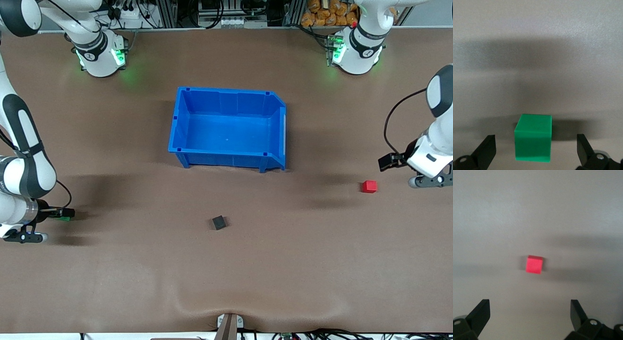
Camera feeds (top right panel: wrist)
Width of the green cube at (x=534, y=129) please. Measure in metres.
0.035 m
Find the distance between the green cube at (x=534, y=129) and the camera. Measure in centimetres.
13.4 cm
